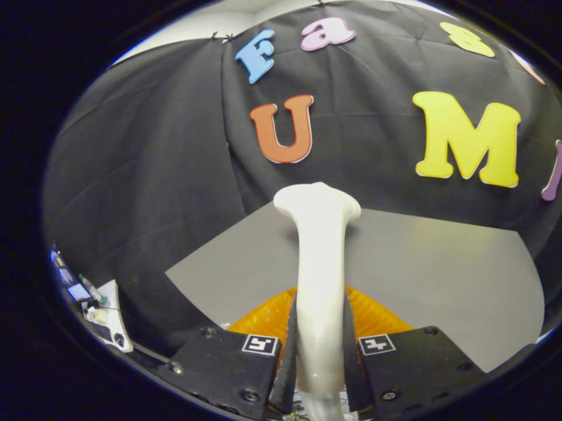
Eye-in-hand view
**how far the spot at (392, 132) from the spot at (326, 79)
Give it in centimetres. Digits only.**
29.5

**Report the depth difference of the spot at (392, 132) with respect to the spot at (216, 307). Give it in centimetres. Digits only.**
25.0

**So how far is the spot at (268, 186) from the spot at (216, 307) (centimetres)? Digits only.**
63.7

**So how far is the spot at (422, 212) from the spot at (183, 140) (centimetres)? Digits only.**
93.7

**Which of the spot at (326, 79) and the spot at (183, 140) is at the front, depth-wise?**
spot at (326, 79)

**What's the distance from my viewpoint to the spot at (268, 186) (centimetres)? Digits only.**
77.0

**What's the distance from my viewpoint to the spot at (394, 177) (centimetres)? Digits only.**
49.1

